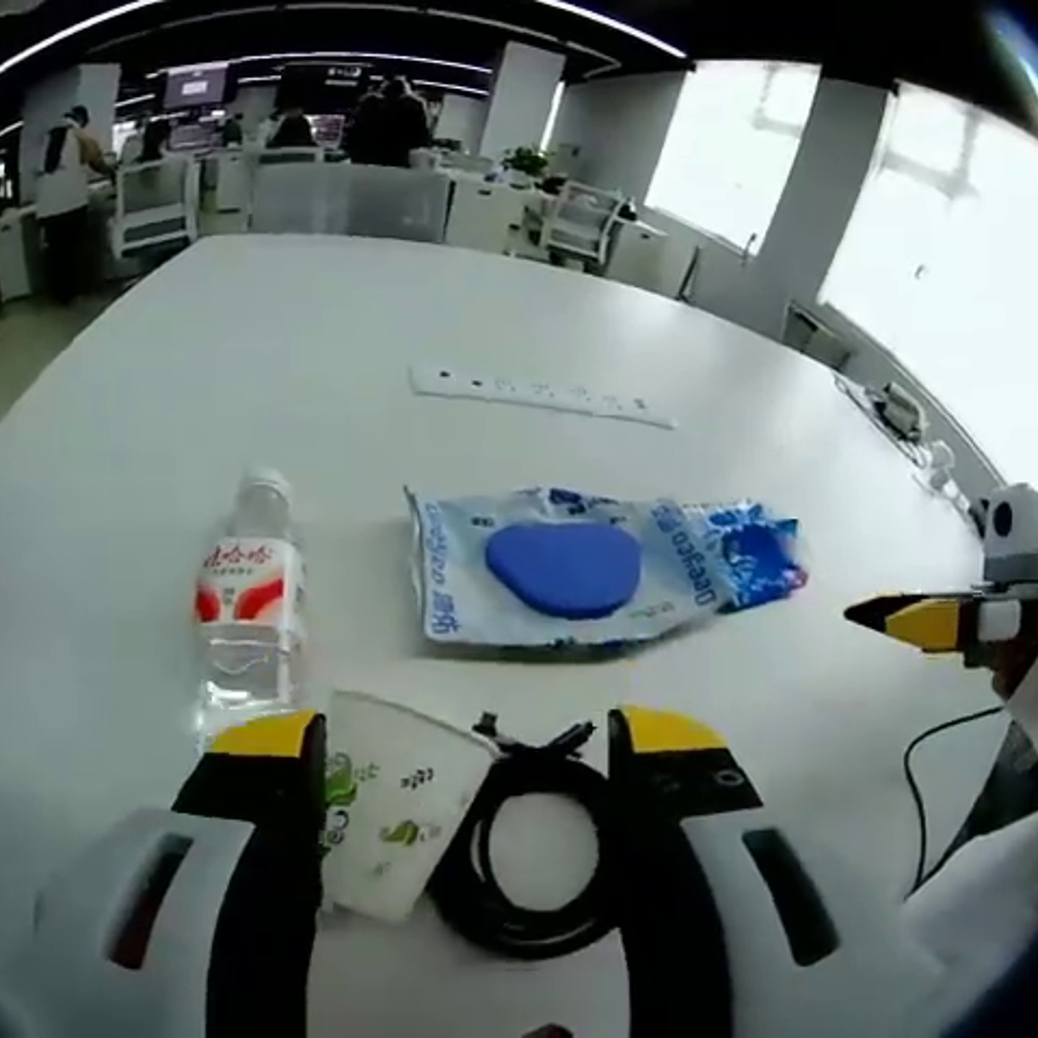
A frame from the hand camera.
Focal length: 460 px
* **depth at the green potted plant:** 2749 mm
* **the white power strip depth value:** 434 mm
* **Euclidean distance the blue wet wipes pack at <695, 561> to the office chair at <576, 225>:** 3266 mm
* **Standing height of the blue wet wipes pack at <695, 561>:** 36 mm
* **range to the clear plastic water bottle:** 186 mm
